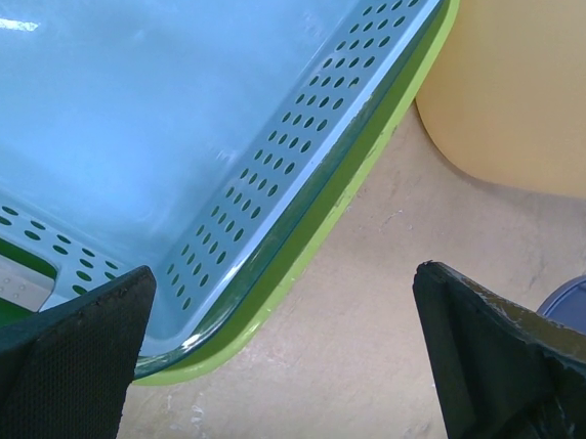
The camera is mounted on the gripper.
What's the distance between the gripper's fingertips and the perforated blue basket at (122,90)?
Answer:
roughly 177 mm
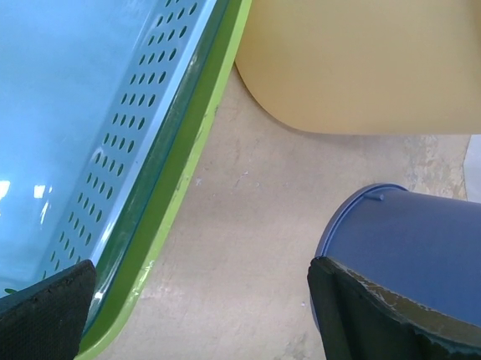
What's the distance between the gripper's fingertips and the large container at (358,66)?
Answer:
roughly 169 mm
